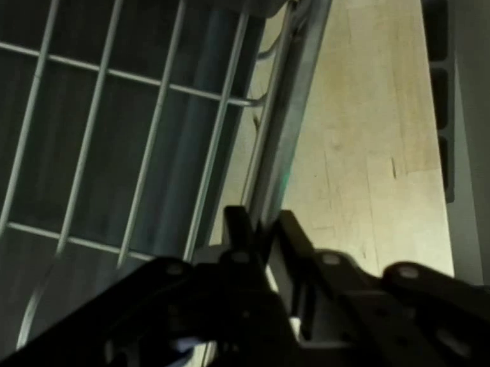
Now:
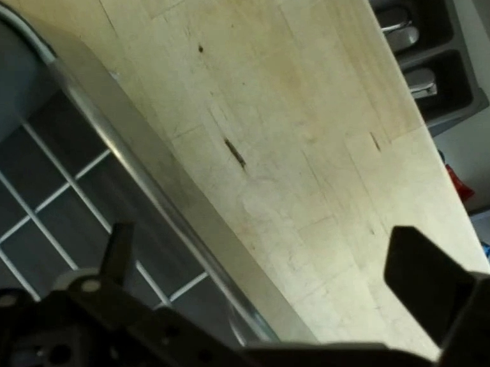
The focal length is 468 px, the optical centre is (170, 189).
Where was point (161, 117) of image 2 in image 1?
hidden
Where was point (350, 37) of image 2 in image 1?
[401, 63]
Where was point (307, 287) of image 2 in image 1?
hidden
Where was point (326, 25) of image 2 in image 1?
[384, 44]
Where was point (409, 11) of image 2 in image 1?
hidden
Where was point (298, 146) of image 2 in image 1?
[322, 148]
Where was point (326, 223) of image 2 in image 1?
[324, 233]
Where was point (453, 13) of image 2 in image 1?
[452, 106]
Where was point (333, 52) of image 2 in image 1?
[382, 71]
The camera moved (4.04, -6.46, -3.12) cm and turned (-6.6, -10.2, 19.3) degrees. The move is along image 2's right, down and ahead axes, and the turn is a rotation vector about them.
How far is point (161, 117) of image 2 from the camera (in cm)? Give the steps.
In image 1: hidden, so can't triangulate
Depth: about 29.4 cm
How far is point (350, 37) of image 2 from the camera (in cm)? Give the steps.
In image 1: (401, 63)
Lens distortion: small
Corrected for the turn = (401, 63) rotated by (6.6, 10.2, -19.3) degrees = (454, -111)
Disparity in y = -111 - 37 = -148 px
Pixels from centre = -111 - 189 = -300 px
Depth = (focal length * move down - pixels from centre * move ahead) / disparity = (468 * (-6.46) - (-300) * (-3.12)) / (-148) = (-3023.28 - 936) / (-148) = -3959.28 / (-148) = 26.8 cm
